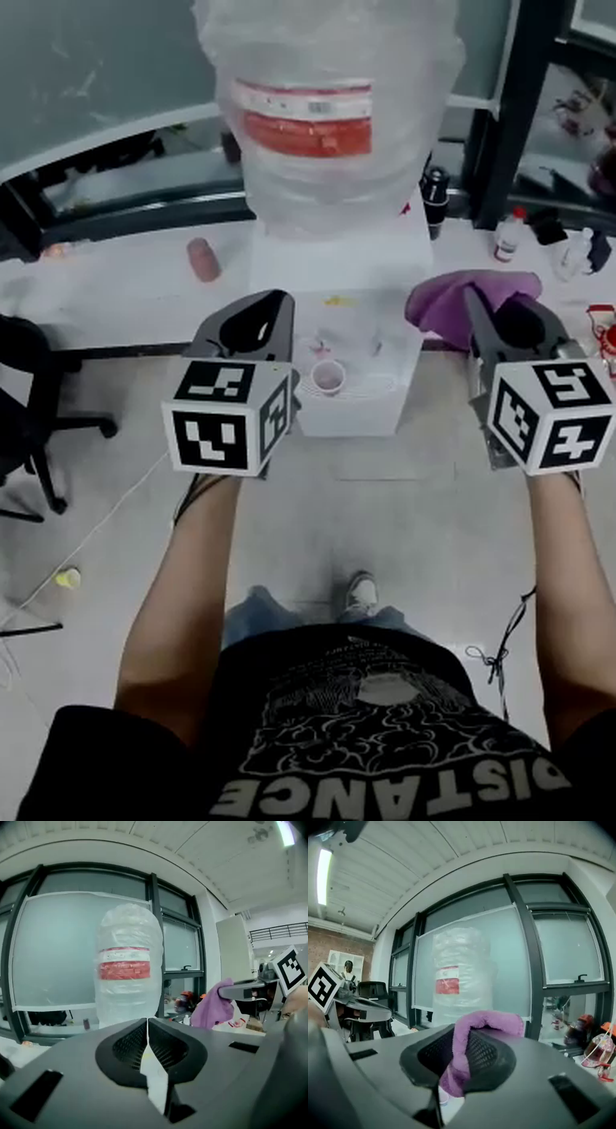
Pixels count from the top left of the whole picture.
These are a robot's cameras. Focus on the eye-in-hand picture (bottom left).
So how far away from us is the bottle at [128, 965] in this picture? No need to be exact.
Its depth is about 25 cm.
How far does the point at [115, 926] lie from the point of view of this shot? No need to be exact.
Estimated at 23 cm.
Compute the depth of the point at [214, 943] in camera coordinates. No need to be exact.
Close to 126 cm.
Report the depth value at the point at [106, 944]. No need to be exact.
It's 24 cm away.
If I'm looking through this camera, how far away is the point at [169, 948]? No need to be exact.
Somewhere near 115 cm.
Where along the depth axis is the point at [170, 926], counting from the camera? No need to be exact.
About 116 cm.
The point at [221, 954]: less than 50 cm from camera? (Y/N)
N
Tell me the distance from the camera to the point at [211, 998]. No need to be exact.
The point at [211, 998] sits about 20 cm away.
